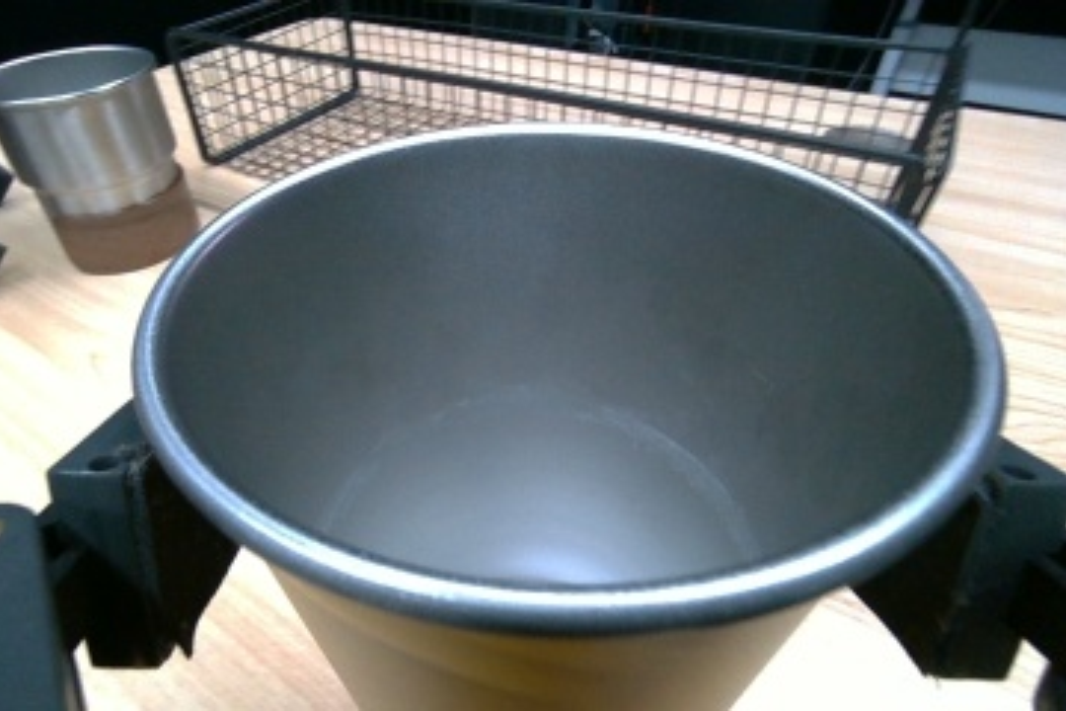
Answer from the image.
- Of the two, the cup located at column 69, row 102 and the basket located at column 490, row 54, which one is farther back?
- The basket is further away.
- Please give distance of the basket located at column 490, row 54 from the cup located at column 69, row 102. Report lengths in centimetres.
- Just about 37.7 centimetres.
